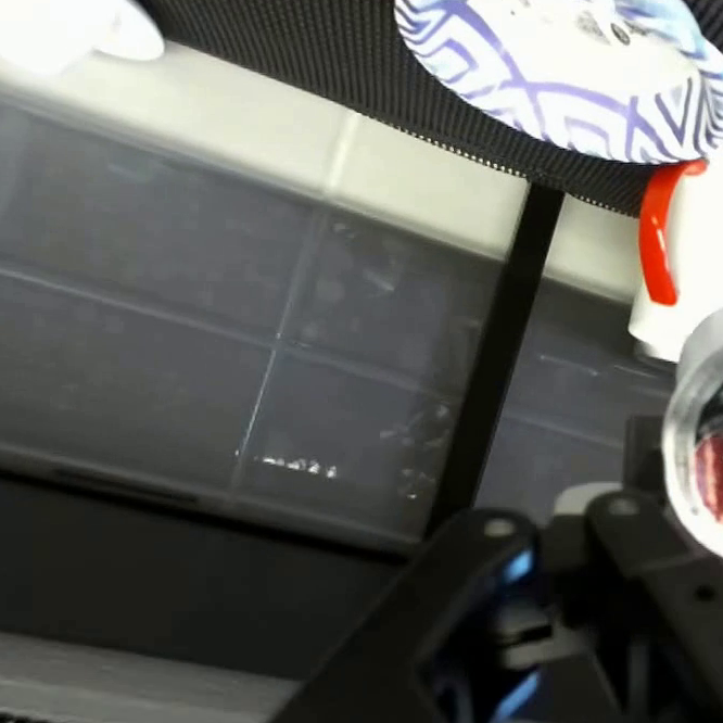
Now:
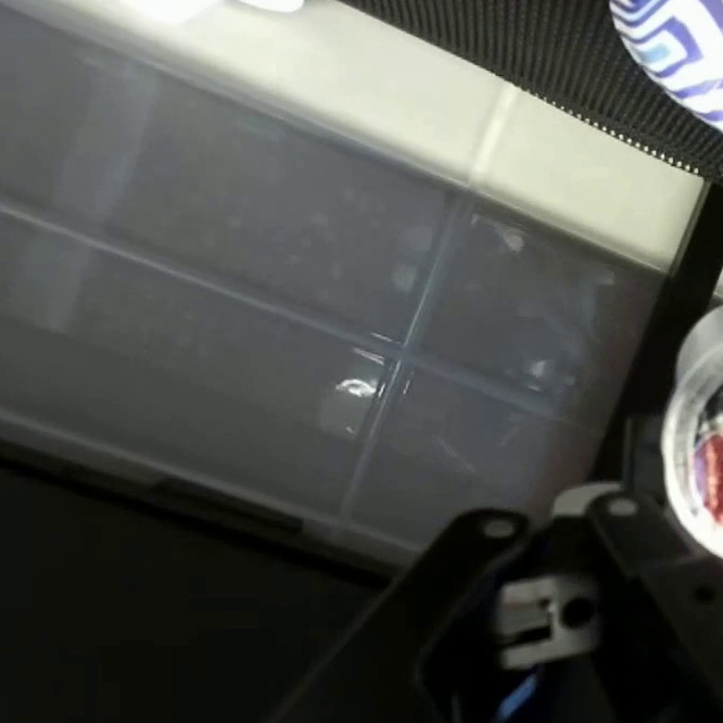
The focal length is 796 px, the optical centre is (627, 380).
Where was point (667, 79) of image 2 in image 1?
[455, 85]
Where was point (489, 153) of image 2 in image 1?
[340, 170]
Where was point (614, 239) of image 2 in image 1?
[455, 235]
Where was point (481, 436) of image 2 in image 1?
[353, 411]
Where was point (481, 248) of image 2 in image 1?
[339, 249]
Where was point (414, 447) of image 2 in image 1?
[293, 425]
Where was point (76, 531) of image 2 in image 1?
out of view
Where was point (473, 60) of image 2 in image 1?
[317, 92]
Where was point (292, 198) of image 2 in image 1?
[165, 217]
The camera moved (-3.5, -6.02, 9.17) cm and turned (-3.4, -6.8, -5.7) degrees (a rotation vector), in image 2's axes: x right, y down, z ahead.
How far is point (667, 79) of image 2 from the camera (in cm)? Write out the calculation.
In image 1: (455, 85)
Lens distortion: small
With the camera's turn undone = (455, 85) rotated by (3.4, 6.8, 5.7) degrees = (581, 24)
Shift in x = 581 − 667 = -86 px
Pixels from centre = 581 − 627 = -46 px
Depth = (focal length × move right − pixels from centre × move ahead) / shift = (796 × (-3.5) − (-46) × 9.17) / (-86) = (-2786 − (-421.82)) / (-86) = -2364.18 / (-86) = 27.5 cm
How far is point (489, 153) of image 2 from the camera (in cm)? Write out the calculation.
In image 1: (340, 170)
Lens distortion: small
With the camera's turn undone = (340, 170) rotated by (3.4, 6.8, 5.7) degrees = (462, 104)
Shift in y = 104 − 153 = -49 px
Pixels from centre = 104 − 380 = -276 px
Depth = (focal length × move down − pixels from centre × move ahead) / shift = (796 × (-6.02) − (-276) × 9.17) / (-49) = (-4791.92 − (-2530.92)) / (-49) = -2261 / (-49) = 46.1 cm
